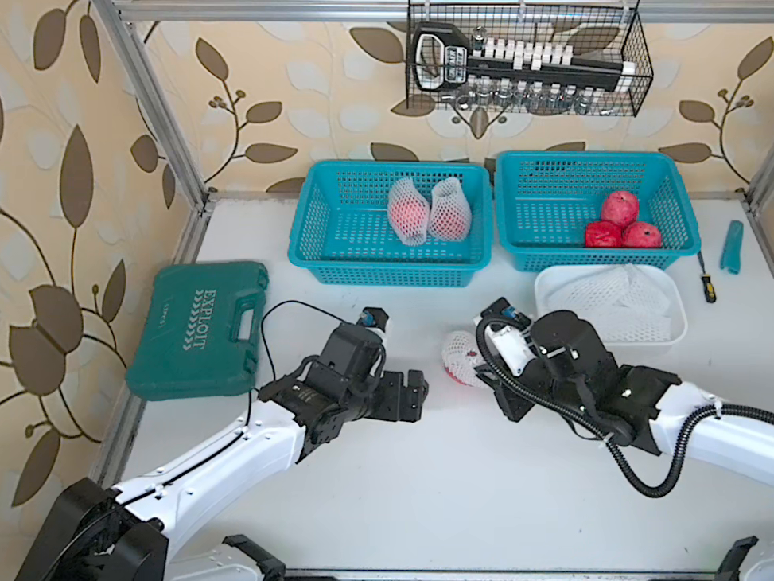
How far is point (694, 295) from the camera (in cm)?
106.1
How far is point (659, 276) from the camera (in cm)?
102.7
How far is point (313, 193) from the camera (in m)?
1.138
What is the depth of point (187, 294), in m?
1.012
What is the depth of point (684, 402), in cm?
57.3
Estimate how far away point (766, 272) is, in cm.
110.9
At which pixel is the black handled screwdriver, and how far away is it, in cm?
(710, 293), 106.2 cm
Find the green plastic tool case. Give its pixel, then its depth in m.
(201, 333), 0.965 m
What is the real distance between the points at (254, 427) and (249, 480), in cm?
5.0
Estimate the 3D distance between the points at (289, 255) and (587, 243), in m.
0.539
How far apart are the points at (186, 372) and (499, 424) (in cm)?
52.6
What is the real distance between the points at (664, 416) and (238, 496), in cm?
40.7
